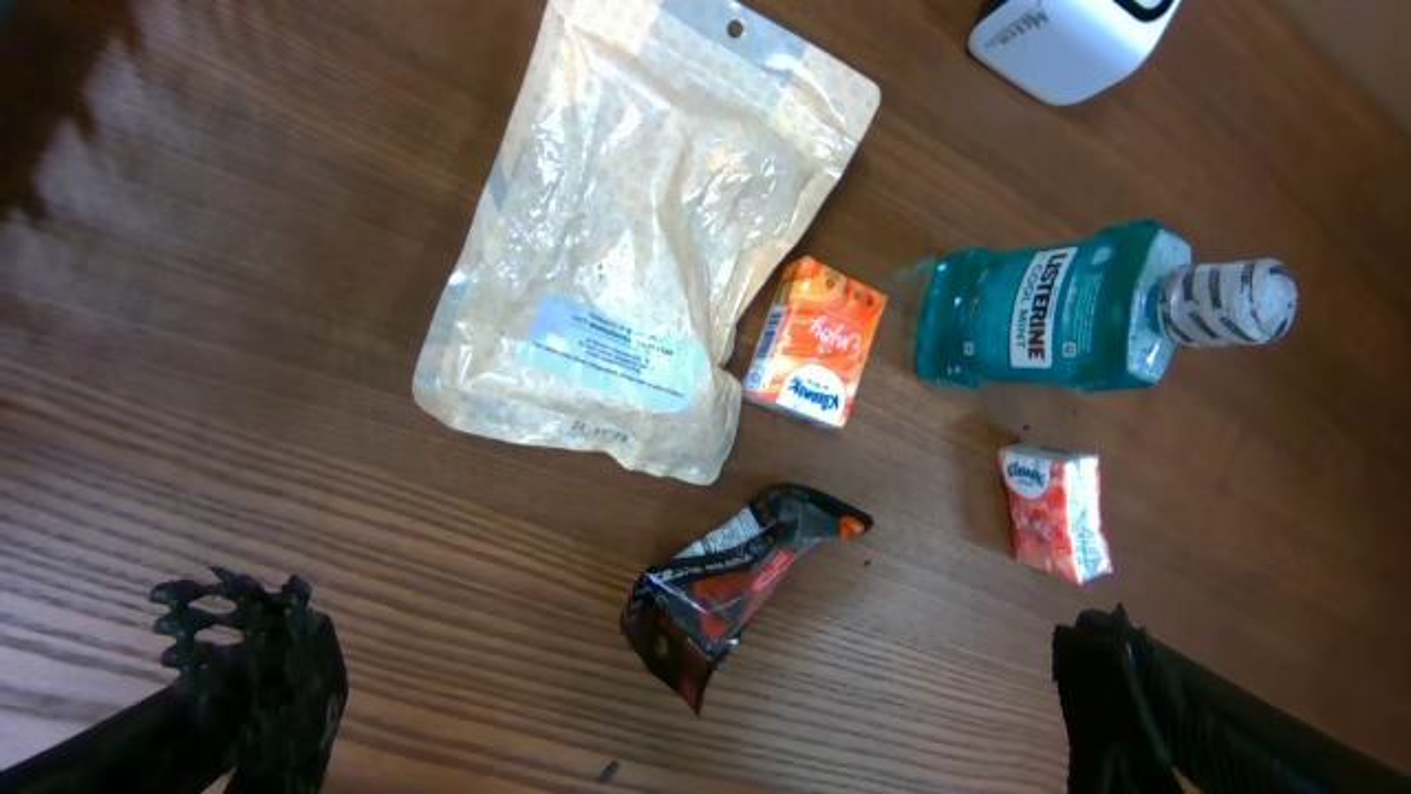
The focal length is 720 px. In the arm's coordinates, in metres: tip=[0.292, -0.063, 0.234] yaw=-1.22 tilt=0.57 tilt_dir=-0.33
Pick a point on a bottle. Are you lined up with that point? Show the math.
Bottle: pixel (1074, 316)
Spot straight below the gripper: (500, 456)
Gap right in the picture ≈ 0.230 m
Gap up in the picture ≈ 0.066 m
Picture right, in the arm's axes = (cos(yaw), sin(yaw)) = (cos(-1.22), sin(-1.22)) = (0.344, -0.939)
Picture up, in the arm's axes = (-sin(yaw), cos(yaw)) = (0.939, 0.344)
Move = gap right × picture right + gap up × picture up = 0.230 × (0.344, -0.939) + 0.066 × (0.939, 0.344) = (0.141, -0.193) m
Target = tip + move = (0.292, -0.063) + (0.141, -0.193) = (0.433, -0.256) m
Distance to move = √(0.141² + (-0.193)²) = 0.239 m
Lined up (within 0.02 m)? 0.239 ≥ 0.02, so no
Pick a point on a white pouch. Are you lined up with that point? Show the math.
White pouch: pixel (688, 122)
Spot straight below the gripper: (500, 456)
Gap right in the picture ≈ 0.077 m
Gap up in the picture ≈ 0.151 m
Picture right, in the arm's axes = (cos(yaw), sin(yaw)) = (cos(-1.22), sin(-1.22)) = (0.344, -0.939)
Picture up, in the arm's axes = (-sin(yaw), cos(yaw)) = (0.939, 0.344)
Move = gap right × picture right + gap up × picture up = 0.077 × (0.344, -0.939) + 0.151 × (0.939, 0.344) = (0.168, -0.020) m
Target = tip + move = (0.292, -0.063) + (0.168, -0.020) = (0.460, -0.083) m
Distance to move = √(0.168² + (-0.020)²) = 0.169 m
Lined up (within 0.02 m)? 0.169 ≥ 0.02, so no
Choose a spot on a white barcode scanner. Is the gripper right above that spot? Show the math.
White barcode scanner: pixel (1065, 45)
Spot straight below the gripper: (500, 456)
Gap right in the picture ≈ 0.291 m
Gap up in the picture ≈ 0.221 m
Picture right, in the arm's axes = (cos(yaw), sin(yaw)) = (cos(-1.22), sin(-1.22)) = (0.344, -0.939)
Picture up, in the arm's axes = (-sin(yaw), cos(yaw)) = (0.939, 0.344)
Move = gap right × picture right + gap up × picture up = 0.291 × (0.344, -0.939) + 0.221 × (0.939, 0.344) = (0.308, -0.197) m
Target = tip + move = (0.292, -0.063) + (0.308, -0.197) = (0.600, -0.260) m
Distance to move = √(0.308² + (-0.197)²) = 0.366 m
Lined up (within 0.02 m)? 0.366 ≥ 0.02, so no
